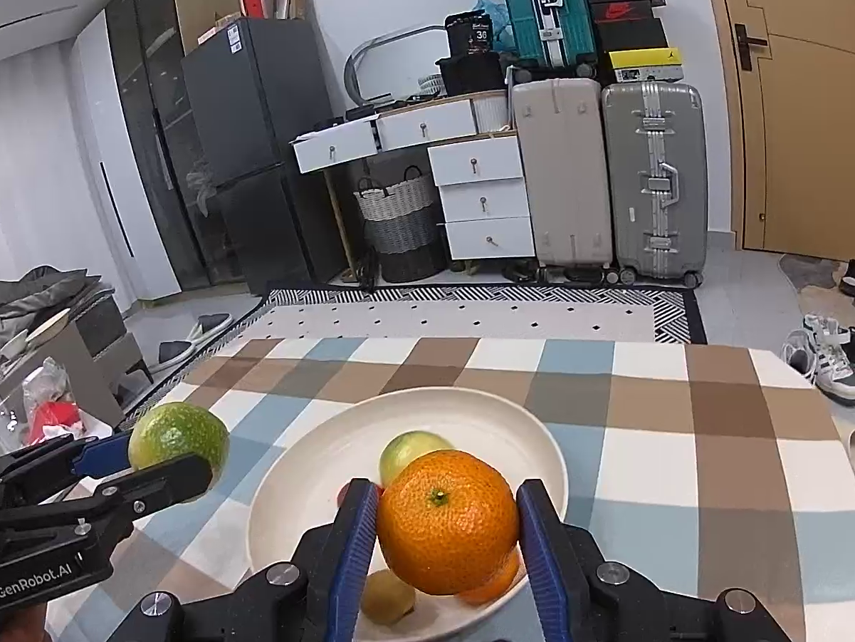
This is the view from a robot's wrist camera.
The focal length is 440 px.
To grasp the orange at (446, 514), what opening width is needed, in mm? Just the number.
35
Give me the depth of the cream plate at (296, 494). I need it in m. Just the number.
0.282
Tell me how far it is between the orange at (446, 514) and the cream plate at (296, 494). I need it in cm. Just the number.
21.4
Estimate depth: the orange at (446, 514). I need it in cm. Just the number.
10.0
